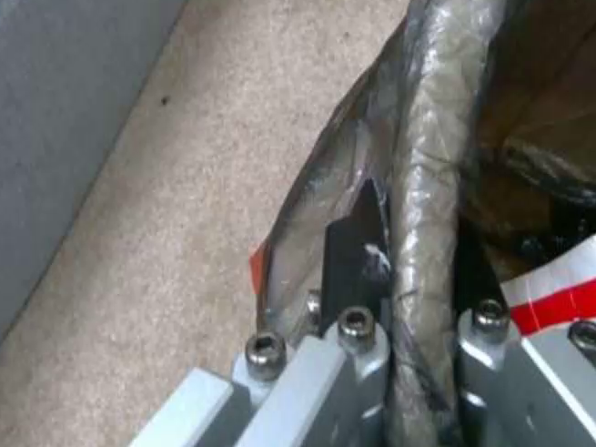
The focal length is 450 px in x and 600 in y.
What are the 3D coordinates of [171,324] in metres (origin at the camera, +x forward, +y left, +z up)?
(0.446, 0.122, -0.074)

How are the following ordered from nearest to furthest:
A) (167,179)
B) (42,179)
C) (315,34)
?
1. (42,179)
2. (167,179)
3. (315,34)

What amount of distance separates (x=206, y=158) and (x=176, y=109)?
0.243ft

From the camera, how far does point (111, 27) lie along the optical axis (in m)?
0.49

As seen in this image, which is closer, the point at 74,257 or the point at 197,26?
the point at 74,257

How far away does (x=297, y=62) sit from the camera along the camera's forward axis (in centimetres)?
56.8

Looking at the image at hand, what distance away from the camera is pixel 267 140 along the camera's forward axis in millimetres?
523

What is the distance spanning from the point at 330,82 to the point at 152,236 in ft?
0.81

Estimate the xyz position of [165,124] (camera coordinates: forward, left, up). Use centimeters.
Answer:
(55.0, 15.9, 9.0)

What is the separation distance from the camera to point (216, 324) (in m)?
0.44

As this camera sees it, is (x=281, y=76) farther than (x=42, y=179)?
Yes

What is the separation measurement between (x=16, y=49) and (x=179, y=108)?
0.19m

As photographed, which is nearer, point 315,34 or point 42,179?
point 42,179

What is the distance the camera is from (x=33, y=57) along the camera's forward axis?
40.5 centimetres

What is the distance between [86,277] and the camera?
479 mm

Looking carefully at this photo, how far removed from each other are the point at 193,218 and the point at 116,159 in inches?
4.73

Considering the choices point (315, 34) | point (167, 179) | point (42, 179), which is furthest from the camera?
point (315, 34)

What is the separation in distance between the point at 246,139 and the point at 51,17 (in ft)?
0.68

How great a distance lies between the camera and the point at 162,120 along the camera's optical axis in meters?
0.55

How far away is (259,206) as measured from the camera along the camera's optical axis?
489 mm

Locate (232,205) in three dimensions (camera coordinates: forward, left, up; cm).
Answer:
(49.3, 7.0, 1.5)

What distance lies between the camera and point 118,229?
497 millimetres

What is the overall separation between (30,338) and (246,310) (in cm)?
21.4
